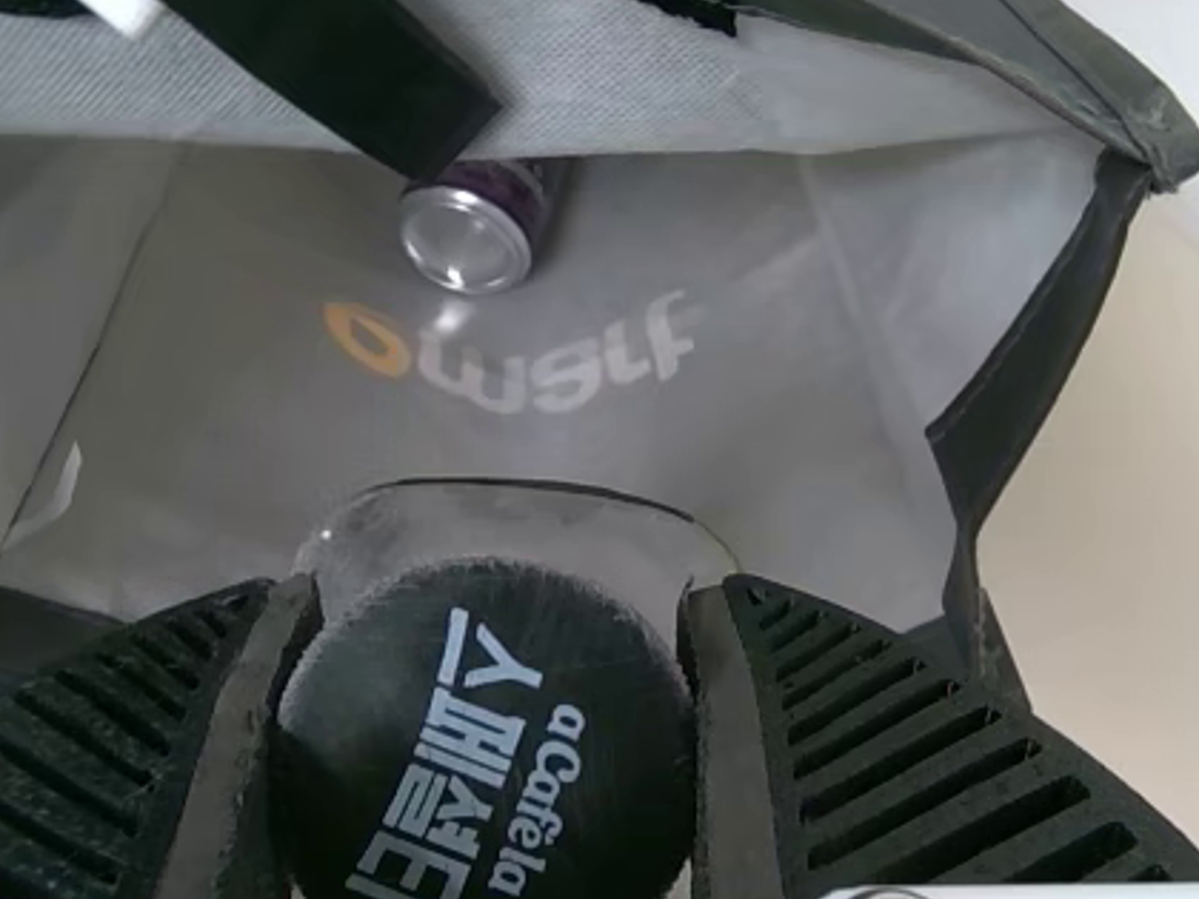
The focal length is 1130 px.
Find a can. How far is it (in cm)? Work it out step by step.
Pixel: (466, 229)
Opposite edges: (401, 228), (543, 228)
Apparent span = 543 − 401 = 142 px
Real span ≈ 5.5 cm
Depth = focal length × real span / apparent span = 1130 × 5.5 / 142 = 43.8 cm
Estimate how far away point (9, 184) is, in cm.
25.0
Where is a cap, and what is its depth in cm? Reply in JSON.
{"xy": [483, 771], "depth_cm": 9.5}
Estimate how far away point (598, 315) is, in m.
0.44
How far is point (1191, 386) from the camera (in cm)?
46.1
